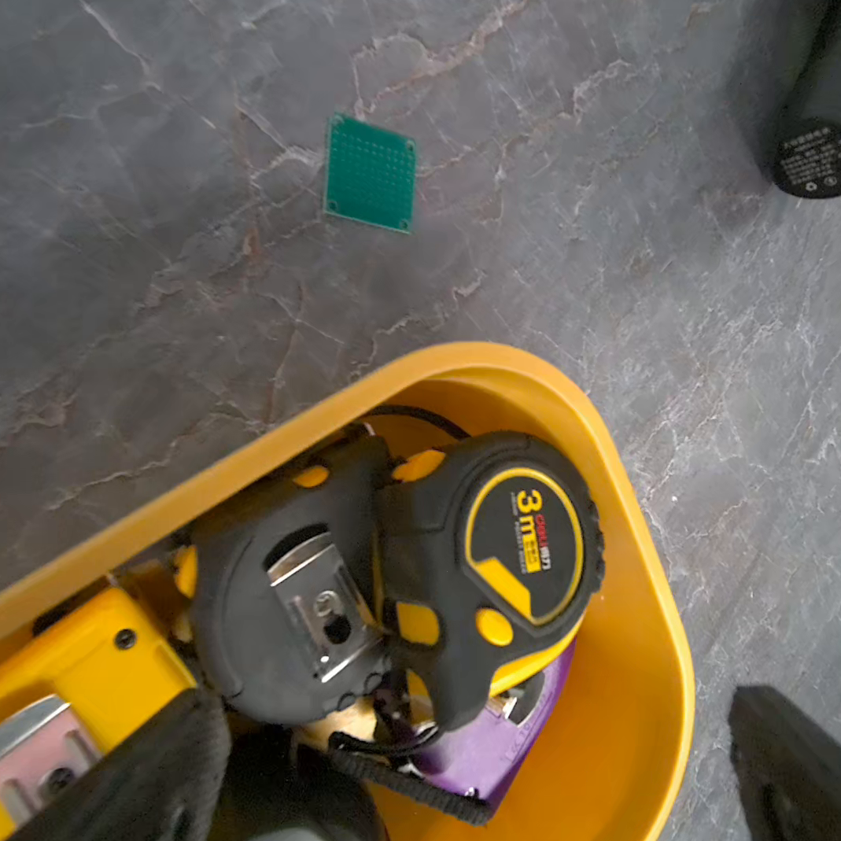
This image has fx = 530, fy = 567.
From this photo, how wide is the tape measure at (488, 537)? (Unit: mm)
67 mm.
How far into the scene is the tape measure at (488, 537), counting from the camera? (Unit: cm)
13.6 cm.
